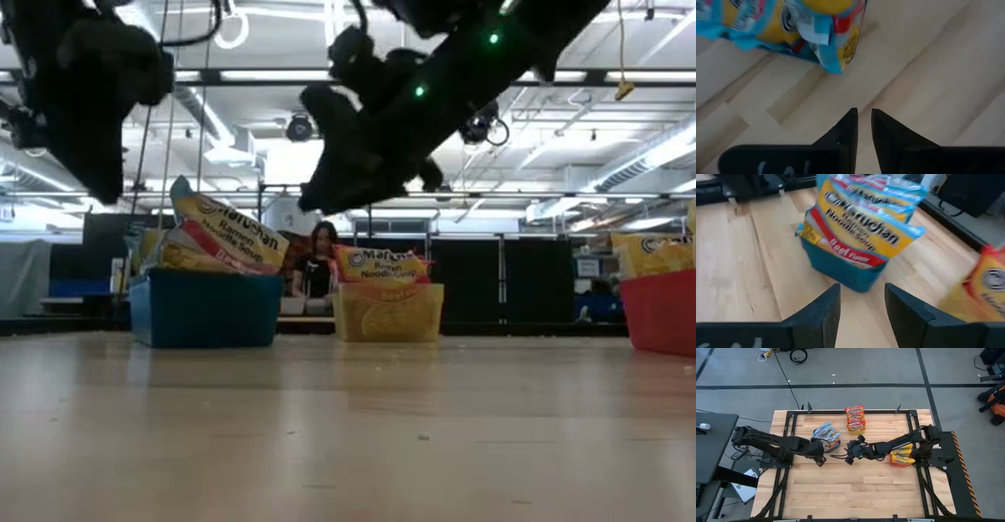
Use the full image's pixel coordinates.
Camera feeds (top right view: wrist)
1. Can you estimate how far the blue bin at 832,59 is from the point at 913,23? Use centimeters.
15.8
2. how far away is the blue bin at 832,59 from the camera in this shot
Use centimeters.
14.2
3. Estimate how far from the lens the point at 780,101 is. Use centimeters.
21.2
